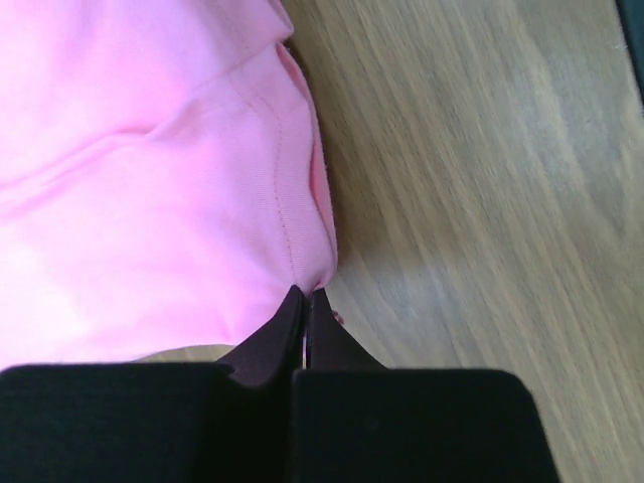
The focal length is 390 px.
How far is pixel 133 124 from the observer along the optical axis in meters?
0.175

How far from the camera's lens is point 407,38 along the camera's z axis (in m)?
0.149

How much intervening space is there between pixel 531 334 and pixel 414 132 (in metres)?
0.104

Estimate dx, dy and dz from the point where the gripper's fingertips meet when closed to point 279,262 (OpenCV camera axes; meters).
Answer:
(-0.014, -0.010, 0.021)

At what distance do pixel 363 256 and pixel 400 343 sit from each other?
1.91 inches

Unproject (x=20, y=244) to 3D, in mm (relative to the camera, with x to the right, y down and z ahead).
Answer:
(-165, -2, 211)

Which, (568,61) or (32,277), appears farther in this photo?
(32,277)

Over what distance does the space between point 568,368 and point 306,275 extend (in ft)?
0.421

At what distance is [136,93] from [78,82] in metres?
0.029

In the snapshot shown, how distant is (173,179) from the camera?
0.581 ft

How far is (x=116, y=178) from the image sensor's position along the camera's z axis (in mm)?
185

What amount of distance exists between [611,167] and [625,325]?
0.224ft

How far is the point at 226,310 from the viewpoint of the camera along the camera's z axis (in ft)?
0.632

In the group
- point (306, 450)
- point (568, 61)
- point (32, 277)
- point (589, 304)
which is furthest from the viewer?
point (32, 277)

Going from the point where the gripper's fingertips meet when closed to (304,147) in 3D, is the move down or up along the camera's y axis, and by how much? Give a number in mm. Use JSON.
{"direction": "up", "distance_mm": 56}

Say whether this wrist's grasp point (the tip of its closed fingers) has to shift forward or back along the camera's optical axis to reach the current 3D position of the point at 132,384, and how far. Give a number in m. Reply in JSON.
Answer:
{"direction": "back", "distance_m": 0.116}

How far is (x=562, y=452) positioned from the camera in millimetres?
192

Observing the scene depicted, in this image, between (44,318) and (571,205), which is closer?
(571,205)

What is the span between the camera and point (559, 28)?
137 mm

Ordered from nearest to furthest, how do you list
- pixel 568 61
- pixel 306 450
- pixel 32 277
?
pixel 306 450 < pixel 568 61 < pixel 32 277

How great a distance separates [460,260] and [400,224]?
3.0cm

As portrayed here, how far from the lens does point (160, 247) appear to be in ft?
0.626

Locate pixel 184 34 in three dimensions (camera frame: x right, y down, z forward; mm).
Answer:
(-56, -84, 155)

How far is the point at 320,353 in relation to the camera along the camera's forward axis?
0.084 m

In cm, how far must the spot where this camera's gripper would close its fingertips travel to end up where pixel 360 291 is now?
4.5

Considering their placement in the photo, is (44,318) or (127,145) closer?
(127,145)

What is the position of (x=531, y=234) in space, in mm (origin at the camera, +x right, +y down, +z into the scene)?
(85, -5, 162)
